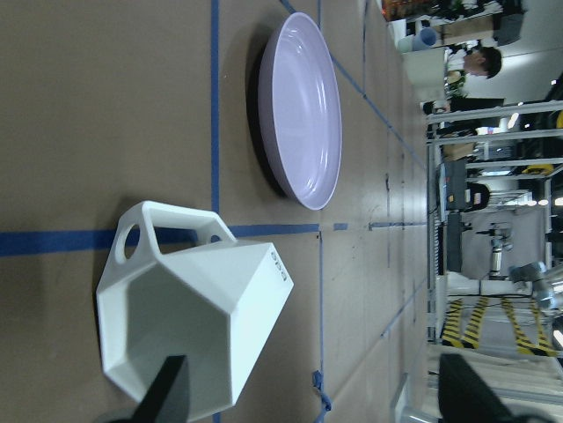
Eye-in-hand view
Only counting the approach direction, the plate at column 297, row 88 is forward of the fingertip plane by 30.3 centimeters.
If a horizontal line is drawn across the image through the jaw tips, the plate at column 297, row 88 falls above it.
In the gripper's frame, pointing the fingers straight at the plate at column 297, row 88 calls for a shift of 0.3 centimeters right and 16.2 centimeters up.
